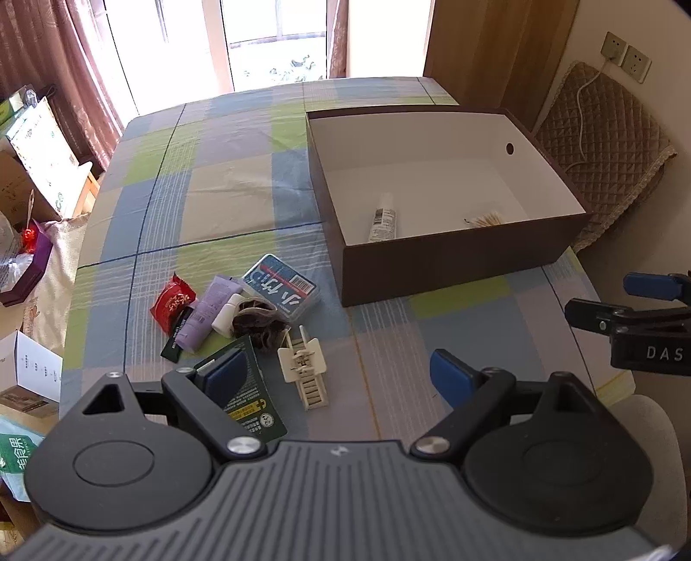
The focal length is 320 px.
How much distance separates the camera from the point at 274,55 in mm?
2393

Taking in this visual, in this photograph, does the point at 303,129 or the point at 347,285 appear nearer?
the point at 347,285

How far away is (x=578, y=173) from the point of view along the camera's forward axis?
71.8 cm

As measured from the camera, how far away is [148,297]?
1.252 feet

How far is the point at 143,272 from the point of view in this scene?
40.3cm

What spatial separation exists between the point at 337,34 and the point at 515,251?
142.7cm

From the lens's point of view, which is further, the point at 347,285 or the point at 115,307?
the point at 115,307

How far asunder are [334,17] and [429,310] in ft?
4.931

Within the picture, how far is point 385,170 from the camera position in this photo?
1.670 feet

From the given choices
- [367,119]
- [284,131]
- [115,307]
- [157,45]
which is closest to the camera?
[115,307]

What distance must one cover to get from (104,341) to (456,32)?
0.985m

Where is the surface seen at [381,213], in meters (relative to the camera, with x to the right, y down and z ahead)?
(0.057, -0.084, 0.426)

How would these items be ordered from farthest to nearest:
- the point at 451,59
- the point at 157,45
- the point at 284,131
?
the point at 157,45 → the point at 451,59 → the point at 284,131

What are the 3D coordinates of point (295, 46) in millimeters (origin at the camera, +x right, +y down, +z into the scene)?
(-419, -2172, 2473)

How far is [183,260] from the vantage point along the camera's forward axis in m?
0.415

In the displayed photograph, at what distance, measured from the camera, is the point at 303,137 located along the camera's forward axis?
1.832 ft

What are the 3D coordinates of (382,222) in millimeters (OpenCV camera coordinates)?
(57, -71, 420)

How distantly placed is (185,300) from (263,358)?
4.53 inches

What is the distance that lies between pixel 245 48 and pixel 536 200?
9.999ft

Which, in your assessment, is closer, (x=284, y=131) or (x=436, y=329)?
(x=436, y=329)

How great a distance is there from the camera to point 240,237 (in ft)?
1.434

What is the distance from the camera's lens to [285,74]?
222.6 centimetres

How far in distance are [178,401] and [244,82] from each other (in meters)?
2.702
